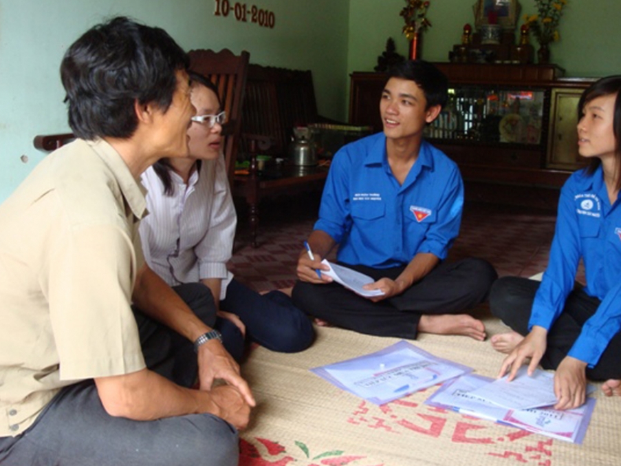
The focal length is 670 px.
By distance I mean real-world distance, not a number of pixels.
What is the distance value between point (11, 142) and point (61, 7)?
70cm

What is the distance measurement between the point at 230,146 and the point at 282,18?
215 cm

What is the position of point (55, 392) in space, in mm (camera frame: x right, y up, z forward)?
(-481, -301, 1287)

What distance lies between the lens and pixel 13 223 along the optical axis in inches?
43.9

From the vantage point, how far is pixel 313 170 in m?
4.44

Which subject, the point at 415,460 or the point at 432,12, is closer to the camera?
the point at 415,460

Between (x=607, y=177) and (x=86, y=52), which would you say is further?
(x=607, y=177)

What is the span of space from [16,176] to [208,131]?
1.69m

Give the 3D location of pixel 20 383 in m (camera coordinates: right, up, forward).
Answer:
(-0.51, -0.27, 1.21)

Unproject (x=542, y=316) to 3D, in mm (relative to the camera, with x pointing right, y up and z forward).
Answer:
(672, -241, 1942)

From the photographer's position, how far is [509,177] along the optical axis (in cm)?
576

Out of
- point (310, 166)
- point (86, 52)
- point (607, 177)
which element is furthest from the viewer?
point (310, 166)

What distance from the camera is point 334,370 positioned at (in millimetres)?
1966

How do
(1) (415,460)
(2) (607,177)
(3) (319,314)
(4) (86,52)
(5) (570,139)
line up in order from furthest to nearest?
(5) (570,139)
(3) (319,314)
(2) (607,177)
(1) (415,460)
(4) (86,52)

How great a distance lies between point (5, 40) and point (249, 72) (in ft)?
6.62

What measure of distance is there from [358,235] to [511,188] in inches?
152

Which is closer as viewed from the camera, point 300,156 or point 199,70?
point 199,70

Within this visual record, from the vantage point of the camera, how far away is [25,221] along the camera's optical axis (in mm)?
1096

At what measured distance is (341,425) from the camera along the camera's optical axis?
1662mm

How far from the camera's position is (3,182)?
10.1ft

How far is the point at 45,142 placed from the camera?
116 inches

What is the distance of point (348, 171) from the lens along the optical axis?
100 inches

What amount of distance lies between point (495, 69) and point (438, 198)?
3.67 metres
